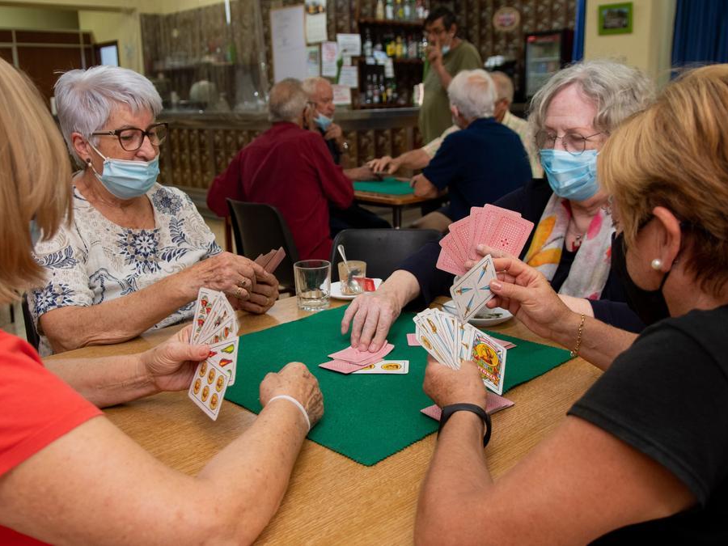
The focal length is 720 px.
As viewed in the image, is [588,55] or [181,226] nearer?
[181,226]

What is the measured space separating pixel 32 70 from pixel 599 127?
455 inches

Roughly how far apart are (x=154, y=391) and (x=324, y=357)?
1.43 ft

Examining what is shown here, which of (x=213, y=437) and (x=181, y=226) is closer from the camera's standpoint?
(x=213, y=437)

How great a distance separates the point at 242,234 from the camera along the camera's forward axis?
4.03 metres

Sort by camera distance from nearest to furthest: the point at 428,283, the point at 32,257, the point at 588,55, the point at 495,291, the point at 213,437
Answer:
the point at 32,257
the point at 213,437
the point at 495,291
the point at 428,283
the point at 588,55

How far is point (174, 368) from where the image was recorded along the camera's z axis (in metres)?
1.50

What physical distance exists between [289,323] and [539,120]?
1041mm

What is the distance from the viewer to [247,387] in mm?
1608

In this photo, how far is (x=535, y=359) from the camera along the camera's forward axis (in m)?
1.75

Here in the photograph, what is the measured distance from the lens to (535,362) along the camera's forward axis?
173cm

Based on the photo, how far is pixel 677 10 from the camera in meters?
5.54

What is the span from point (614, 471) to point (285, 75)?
8050mm

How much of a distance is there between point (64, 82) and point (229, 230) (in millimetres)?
3246

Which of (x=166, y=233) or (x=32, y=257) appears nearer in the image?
(x=32, y=257)

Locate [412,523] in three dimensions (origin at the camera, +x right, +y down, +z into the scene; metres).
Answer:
(0.07, 0.38, 1.10)

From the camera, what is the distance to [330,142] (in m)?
5.90

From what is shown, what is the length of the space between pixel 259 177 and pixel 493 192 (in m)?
1.47

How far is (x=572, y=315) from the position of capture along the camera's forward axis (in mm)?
1703

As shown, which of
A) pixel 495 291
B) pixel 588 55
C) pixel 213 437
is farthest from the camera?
pixel 588 55

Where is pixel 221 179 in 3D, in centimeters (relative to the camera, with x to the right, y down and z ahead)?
(-93, -61, 469)

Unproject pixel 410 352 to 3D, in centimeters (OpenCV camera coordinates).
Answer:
(12, 20, 182)

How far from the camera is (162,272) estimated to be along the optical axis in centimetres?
236
